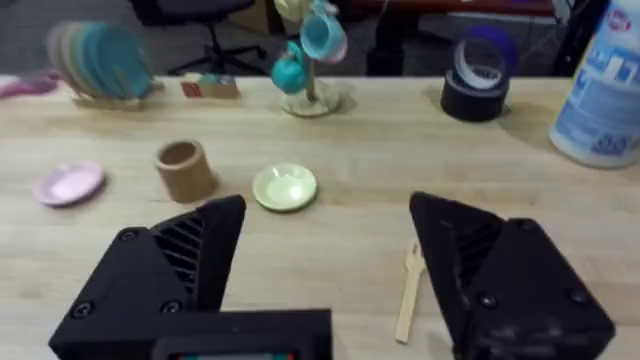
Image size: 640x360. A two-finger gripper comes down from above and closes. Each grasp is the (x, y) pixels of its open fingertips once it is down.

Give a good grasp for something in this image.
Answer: [[153, 183], [216, 161]]

